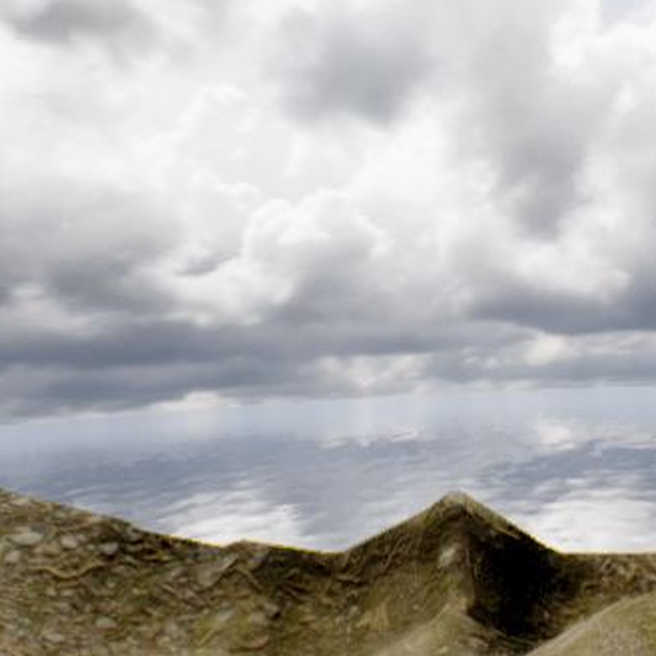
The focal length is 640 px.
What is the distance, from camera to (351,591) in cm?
2933

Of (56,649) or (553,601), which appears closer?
(56,649)

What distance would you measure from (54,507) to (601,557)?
25.6m

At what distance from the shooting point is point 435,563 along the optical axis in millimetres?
28297

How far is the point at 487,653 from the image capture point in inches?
907

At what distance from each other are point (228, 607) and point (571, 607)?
1427cm

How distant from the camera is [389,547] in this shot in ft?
100

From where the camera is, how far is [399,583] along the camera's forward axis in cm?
2834

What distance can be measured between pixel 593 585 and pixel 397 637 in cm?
932

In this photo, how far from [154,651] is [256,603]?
13.9 ft

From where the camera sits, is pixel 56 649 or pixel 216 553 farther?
pixel 216 553

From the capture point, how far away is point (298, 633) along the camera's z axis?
2775 cm

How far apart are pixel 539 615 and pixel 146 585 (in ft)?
53.5

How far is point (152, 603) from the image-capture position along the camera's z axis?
2884 cm

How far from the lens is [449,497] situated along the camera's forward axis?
101 ft

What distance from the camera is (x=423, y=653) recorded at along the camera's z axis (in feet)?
74.6

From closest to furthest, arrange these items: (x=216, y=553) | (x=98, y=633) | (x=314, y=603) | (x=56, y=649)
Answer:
(x=56, y=649), (x=98, y=633), (x=314, y=603), (x=216, y=553)

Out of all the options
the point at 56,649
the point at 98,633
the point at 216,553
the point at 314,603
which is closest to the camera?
the point at 56,649

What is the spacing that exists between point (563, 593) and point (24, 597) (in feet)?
70.4

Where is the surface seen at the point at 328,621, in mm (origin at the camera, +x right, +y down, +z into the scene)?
(405, 11923, 28273)

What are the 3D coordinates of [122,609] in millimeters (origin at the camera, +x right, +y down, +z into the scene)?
(-7702, 10953, 28338)

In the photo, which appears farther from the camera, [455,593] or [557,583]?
[557,583]

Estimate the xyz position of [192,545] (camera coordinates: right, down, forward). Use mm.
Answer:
(-5797, 9857, 32191)
